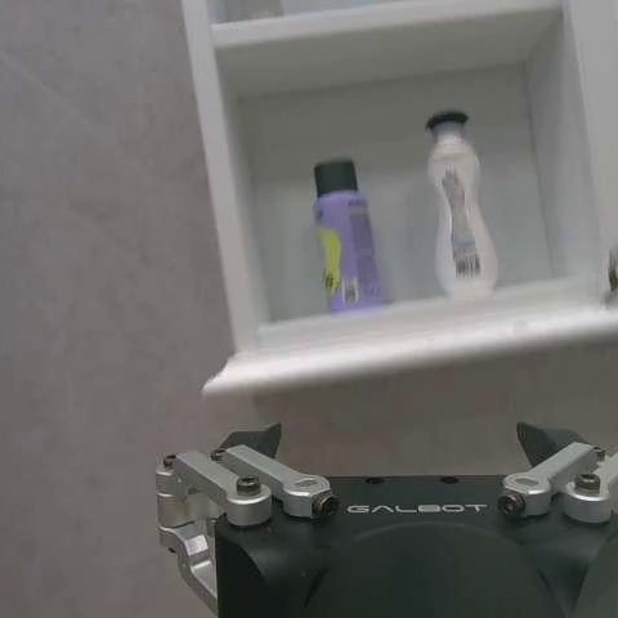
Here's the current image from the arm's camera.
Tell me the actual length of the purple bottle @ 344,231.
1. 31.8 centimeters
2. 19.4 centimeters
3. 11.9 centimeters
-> 3
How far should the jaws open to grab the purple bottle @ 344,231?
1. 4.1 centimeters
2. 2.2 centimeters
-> 1
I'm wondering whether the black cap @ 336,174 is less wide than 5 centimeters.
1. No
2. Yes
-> 2
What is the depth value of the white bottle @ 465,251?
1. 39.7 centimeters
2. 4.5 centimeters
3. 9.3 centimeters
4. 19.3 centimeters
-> 1
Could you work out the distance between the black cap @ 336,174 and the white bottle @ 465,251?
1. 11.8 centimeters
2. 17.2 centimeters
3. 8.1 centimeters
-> 1
